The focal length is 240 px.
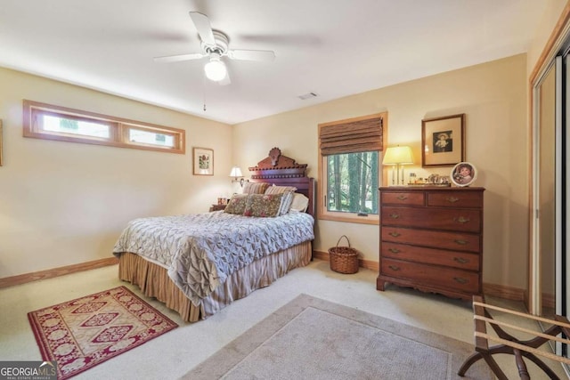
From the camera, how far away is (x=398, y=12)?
74.7 inches

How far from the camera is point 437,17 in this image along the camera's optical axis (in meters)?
1.96

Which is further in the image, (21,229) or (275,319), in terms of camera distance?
(21,229)

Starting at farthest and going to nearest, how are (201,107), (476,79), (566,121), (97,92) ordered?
1. (201,107)
2. (97,92)
3. (476,79)
4. (566,121)

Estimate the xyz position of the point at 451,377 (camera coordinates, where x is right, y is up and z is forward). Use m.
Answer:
(1.03, -1.16, 1.48)

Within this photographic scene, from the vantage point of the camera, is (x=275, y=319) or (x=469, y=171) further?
(x=469, y=171)

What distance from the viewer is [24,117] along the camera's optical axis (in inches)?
115

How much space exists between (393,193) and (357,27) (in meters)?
1.68

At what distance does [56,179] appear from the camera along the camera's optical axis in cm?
313

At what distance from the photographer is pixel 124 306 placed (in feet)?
7.75

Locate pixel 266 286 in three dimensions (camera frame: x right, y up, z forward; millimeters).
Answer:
(-219, -1153, 2865)

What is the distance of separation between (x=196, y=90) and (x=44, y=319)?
9.90 feet

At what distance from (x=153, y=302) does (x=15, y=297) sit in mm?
1482

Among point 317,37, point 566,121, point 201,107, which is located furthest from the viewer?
point 201,107

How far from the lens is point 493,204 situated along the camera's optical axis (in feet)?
8.55

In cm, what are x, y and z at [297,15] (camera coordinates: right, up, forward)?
(10, 142, 195)

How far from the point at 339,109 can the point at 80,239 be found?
166 inches

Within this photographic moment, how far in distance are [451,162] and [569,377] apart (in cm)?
201

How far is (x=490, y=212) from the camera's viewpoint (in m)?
2.62

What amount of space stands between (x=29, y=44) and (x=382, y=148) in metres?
4.04

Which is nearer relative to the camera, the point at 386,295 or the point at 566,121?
the point at 566,121

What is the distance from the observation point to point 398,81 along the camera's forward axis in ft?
10.4

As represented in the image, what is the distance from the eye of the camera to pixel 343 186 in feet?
12.6
